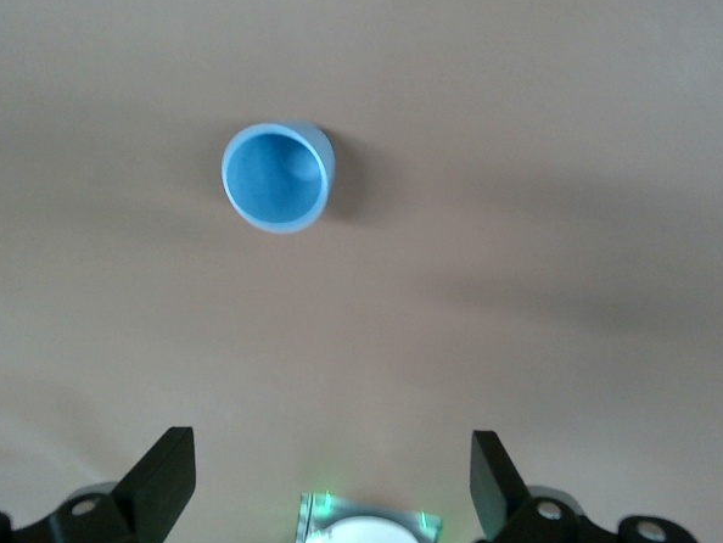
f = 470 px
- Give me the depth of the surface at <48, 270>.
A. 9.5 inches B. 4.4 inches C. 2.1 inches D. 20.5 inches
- D. 20.5 inches
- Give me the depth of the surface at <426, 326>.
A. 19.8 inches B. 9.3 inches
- A. 19.8 inches
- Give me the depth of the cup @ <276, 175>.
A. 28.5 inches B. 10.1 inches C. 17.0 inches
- C. 17.0 inches
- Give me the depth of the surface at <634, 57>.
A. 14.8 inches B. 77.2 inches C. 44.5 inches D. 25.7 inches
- A. 14.8 inches
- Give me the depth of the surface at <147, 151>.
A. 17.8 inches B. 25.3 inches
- A. 17.8 inches
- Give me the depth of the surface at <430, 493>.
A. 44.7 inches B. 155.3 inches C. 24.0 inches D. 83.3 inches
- C. 24.0 inches
